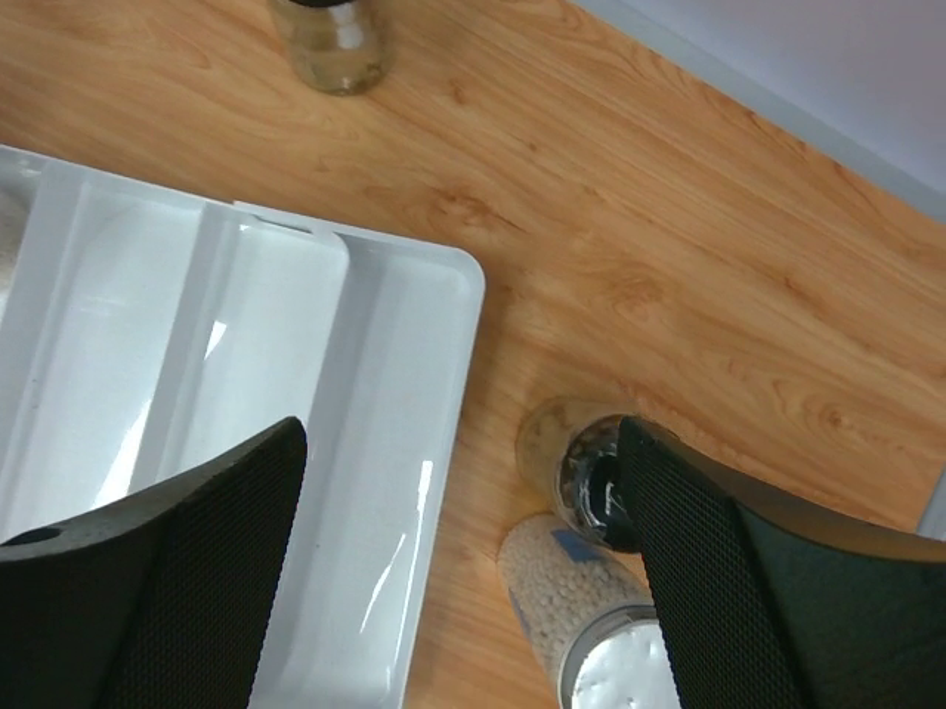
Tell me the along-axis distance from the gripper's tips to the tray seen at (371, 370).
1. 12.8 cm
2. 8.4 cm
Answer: 1.
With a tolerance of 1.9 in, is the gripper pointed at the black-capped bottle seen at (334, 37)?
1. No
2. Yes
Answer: 1.
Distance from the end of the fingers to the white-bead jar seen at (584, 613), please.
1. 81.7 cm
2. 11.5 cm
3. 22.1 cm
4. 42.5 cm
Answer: 2.
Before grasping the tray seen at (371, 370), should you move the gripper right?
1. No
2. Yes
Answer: 1.
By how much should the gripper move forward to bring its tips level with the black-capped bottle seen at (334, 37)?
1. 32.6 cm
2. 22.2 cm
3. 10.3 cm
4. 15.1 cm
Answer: 2.
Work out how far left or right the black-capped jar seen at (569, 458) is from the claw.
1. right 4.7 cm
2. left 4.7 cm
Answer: 1.
